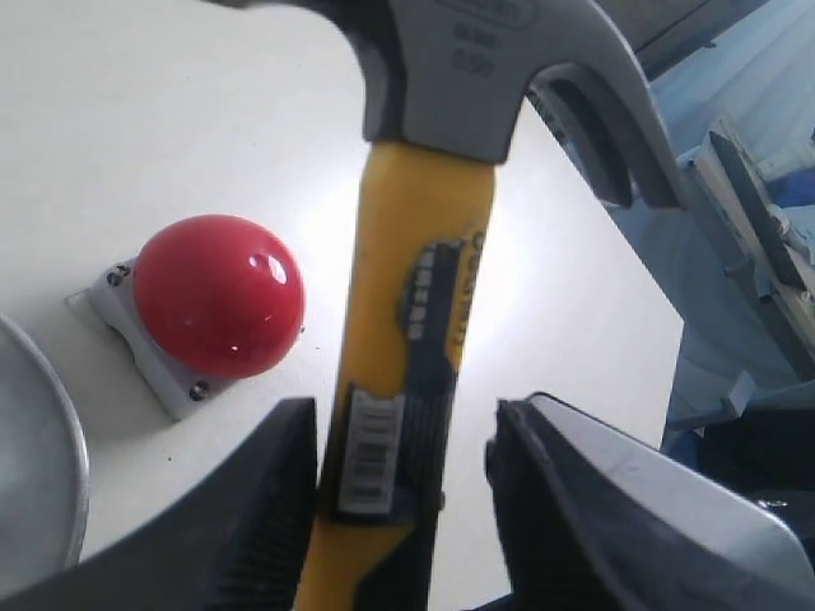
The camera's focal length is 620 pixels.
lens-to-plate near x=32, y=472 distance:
26 cm
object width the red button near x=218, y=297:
9 cm
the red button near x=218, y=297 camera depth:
29 cm
